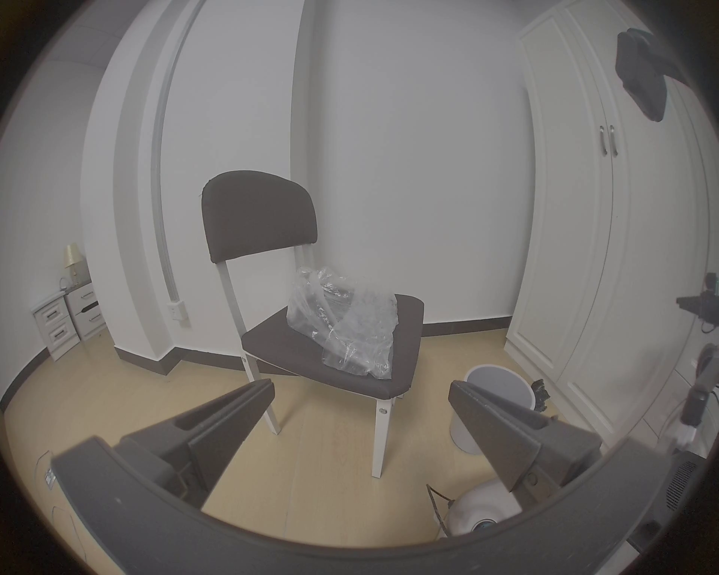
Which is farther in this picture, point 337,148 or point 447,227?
point 447,227

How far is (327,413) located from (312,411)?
5.8cm

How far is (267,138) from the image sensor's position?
1.643ft

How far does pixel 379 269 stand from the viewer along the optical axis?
965 millimetres

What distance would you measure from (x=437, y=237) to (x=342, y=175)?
548 millimetres

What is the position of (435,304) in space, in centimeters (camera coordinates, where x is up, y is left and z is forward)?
(-8.6, -43.1, 104.5)

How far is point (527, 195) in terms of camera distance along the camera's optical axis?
829 mm

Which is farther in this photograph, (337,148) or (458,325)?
(458,325)

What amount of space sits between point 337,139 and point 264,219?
2.017 feet

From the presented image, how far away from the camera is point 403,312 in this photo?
1.642 feet

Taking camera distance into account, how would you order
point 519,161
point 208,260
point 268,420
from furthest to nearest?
point 519,161
point 208,260
point 268,420

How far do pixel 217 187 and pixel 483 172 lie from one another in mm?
1119

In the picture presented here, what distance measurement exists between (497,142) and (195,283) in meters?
1.617

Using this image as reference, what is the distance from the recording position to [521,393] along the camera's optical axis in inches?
17.53

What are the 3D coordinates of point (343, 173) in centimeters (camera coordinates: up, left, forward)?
(52.3, 7.2, 80.2)

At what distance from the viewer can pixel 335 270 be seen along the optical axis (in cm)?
95.9

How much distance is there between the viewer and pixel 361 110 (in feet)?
2.278

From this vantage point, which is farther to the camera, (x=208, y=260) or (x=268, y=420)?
(x=208, y=260)

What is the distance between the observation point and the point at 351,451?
1.680 feet

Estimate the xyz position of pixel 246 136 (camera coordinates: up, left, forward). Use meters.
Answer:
(0.513, 0.380, 0.490)

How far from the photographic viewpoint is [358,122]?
71.6 centimetres

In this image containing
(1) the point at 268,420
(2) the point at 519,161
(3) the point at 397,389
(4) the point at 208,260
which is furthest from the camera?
(2) the point at 519,161

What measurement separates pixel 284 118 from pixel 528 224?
132.9 centimetres
